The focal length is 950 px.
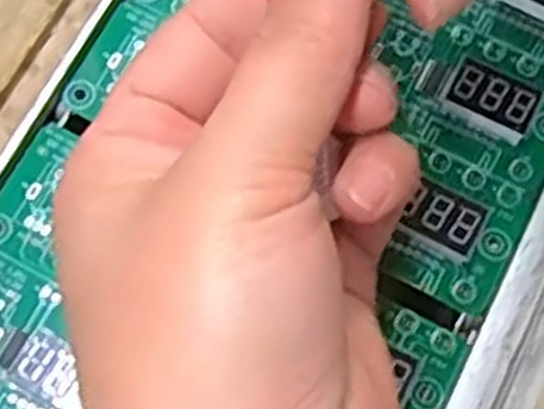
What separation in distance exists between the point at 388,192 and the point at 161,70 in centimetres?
5.4

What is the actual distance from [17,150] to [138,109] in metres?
0.069

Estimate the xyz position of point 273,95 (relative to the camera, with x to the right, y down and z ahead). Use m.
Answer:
(0.000, -0.019, 0.165)

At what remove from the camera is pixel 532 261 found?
24.2cm

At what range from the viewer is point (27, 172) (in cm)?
25.0

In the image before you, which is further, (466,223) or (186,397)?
(466,223)

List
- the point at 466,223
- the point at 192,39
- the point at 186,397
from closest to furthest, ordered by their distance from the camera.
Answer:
1. the point at 186,397
2. the point at 192,39
3. the point at 466,223

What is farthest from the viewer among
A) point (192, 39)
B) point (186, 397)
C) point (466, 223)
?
point (466, 223)

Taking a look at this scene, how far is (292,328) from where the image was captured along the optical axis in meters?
0.154

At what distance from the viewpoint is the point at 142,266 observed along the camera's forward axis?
163 millimetres

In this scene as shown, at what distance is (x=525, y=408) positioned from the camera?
0.746 ft

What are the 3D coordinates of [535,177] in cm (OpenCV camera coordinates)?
(7.0, -0.7, 25.5)

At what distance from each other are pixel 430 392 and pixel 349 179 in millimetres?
78

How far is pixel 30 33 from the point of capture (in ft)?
0.821

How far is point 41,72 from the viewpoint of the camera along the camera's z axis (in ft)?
0.829

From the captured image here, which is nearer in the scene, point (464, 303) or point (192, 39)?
point (192, 39)

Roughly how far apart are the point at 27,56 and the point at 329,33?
0.108 m

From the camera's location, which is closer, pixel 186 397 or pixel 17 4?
pixel 186 397

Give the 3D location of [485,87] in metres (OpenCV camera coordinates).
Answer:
(0.057, -0.031, 0.253)

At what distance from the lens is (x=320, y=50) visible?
0.171 meters

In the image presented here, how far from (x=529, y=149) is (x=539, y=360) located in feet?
0.192

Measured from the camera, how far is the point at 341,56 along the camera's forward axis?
17.3 centimetres

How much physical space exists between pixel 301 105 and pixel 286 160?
0.037 ft
